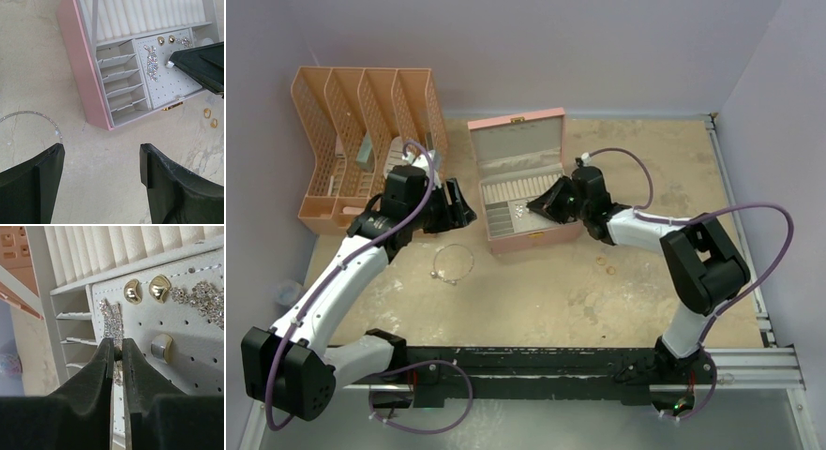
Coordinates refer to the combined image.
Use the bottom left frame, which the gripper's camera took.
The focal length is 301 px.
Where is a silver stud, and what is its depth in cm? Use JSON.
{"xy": [160, 347], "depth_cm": 14.0}
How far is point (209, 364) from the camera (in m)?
0.122
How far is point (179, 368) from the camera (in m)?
0.137
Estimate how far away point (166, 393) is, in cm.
8.0
